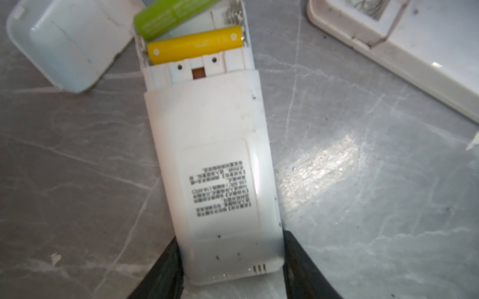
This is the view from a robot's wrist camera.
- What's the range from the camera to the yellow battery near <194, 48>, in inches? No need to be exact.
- Roughly 3in.
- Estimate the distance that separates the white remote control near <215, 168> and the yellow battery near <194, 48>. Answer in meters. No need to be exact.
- Around 0.05m, point to point.
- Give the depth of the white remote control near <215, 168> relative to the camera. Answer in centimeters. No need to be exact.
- Around 8cm.
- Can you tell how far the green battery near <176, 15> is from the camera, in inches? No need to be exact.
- It's about 3in away.
